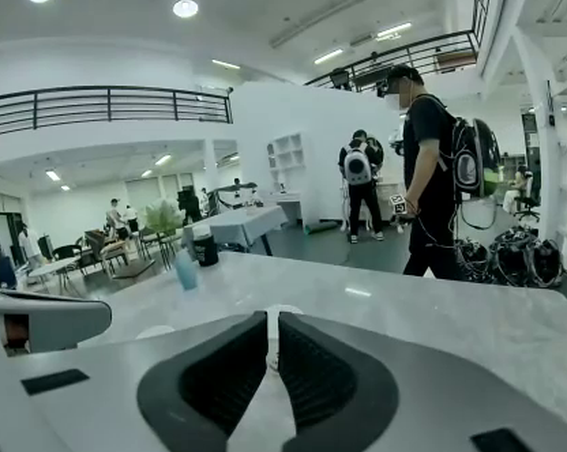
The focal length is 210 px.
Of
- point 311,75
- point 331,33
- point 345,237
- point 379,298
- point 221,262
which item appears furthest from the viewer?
point 311,75

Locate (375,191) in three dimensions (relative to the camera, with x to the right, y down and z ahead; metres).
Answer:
(1.333, -0.492, 2.828)

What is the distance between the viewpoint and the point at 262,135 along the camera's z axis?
4.343m

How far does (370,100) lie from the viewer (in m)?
3.040

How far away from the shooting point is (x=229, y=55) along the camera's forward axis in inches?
182.65

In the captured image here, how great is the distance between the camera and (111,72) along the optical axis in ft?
9.331

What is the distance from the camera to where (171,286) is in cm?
62.9

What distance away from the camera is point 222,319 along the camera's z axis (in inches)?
17.34

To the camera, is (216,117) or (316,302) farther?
(216,117)

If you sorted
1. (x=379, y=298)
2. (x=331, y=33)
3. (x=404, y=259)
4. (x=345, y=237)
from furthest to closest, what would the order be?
(x=331, y=33) > (x=345, y=237) > (x=404, y=259) > (x=379, y=298)

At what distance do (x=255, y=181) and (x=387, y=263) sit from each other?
3.468 metres

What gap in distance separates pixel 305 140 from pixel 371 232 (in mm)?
2066

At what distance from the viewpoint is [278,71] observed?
586.7cm

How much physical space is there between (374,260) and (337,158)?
2.102m

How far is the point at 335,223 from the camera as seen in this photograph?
3.759 metres

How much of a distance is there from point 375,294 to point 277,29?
25.160 ft

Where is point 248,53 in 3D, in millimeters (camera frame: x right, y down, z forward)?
(-1008, -5217, 5017)

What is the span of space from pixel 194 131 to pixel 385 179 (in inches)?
163.29

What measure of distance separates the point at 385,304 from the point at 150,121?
4918 mm

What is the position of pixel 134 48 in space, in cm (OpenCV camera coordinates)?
(-340.0, -406.0, 308.6)

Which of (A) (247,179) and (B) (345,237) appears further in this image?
(A) (247,179)

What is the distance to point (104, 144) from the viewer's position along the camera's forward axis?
9.622ft
